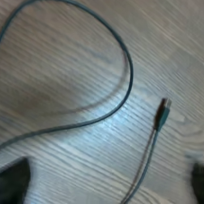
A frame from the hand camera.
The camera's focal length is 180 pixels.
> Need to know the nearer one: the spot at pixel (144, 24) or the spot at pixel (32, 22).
the spot at pixel (32, 22)
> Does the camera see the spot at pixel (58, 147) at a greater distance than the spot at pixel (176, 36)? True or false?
false
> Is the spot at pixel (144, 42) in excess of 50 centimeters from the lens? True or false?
false
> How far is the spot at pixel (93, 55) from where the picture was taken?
24.2 centimeters
